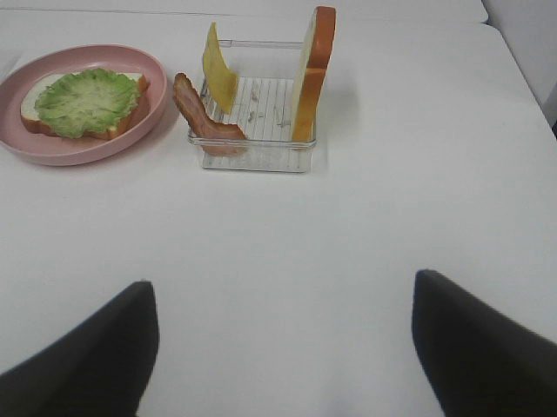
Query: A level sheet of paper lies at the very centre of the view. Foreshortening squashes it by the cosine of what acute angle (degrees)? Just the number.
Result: 38
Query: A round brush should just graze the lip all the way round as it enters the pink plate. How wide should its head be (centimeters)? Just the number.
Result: 19.8
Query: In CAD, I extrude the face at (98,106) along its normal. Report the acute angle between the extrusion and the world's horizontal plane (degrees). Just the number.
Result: 78
